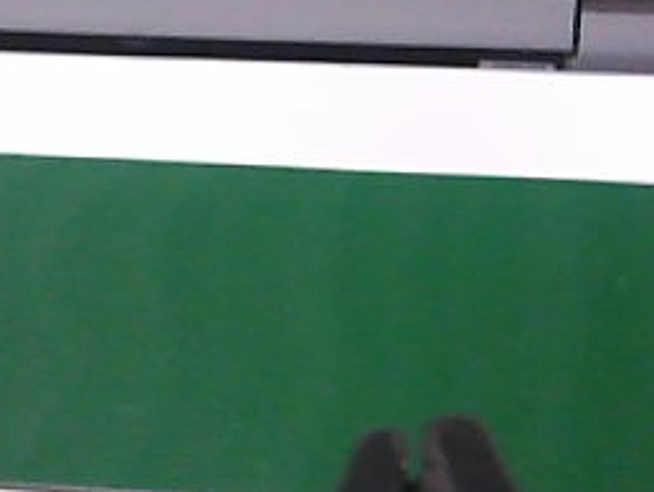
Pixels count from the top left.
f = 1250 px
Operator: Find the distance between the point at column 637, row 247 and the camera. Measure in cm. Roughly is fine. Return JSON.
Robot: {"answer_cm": 41}
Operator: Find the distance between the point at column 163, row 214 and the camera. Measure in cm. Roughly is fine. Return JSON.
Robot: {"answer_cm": 44}
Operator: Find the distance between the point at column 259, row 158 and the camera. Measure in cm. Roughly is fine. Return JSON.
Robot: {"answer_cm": 58}
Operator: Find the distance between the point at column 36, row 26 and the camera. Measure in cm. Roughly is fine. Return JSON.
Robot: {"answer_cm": 65}
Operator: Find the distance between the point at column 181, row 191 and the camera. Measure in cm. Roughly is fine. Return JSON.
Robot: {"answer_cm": 45}
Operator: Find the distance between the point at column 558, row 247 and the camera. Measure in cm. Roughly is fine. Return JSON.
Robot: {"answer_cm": 42}
